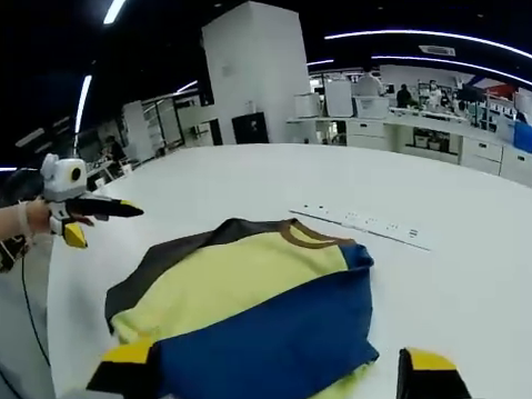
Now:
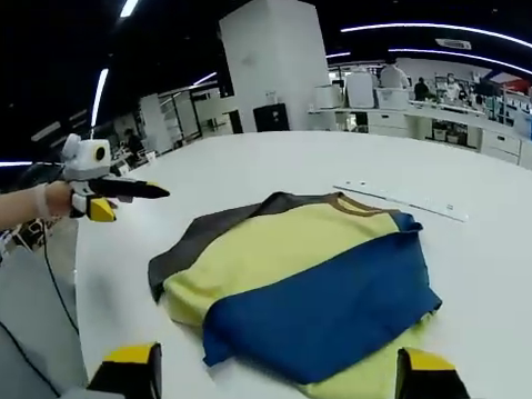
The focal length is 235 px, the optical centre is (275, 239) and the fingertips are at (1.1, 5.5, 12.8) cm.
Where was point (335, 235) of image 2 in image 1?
[281, 270]
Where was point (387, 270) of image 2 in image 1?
[328, 313]
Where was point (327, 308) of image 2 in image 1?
[257, 355]
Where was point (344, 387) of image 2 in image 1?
out of view
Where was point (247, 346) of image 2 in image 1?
[180, 389]
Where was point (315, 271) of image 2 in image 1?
[255, 312]
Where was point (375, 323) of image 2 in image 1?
[304, 373]
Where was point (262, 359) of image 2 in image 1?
out of view
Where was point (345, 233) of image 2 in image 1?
[292, 269]
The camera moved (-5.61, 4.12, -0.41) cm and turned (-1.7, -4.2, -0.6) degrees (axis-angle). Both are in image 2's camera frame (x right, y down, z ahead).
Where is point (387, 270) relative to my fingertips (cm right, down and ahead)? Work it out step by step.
Match in image 1: (328, 313)
Lens distortion: too large to triangulate
Depth by eye ≈ 24.6 cm
Right of the camera ≈ 12.8 cm
Down from the camera ≈ 3.6 cm
From the fingertips = (right, down, depth) − fingertips = (12.8, 3.6, 24.6) − (1.1, 5.5, 12.8) = (11.7, -1.9, 11.8) cm
Between the fingers? no
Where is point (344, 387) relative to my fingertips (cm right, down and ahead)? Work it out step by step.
Match in image 1: out of view, so can't triangulate
Depth by eye ≈ 16.2 cm
Right of the camera ≈ 5.8 cm
Down from the camera ≈ 12.4 cm
From the fingertips = (right, down, depth) − fingertips = (5.8, 12.4, 16.2) − (1.1, 5.5, 12.8) = (4.7, 6.9, 3.4) cm
Between the fingers? no
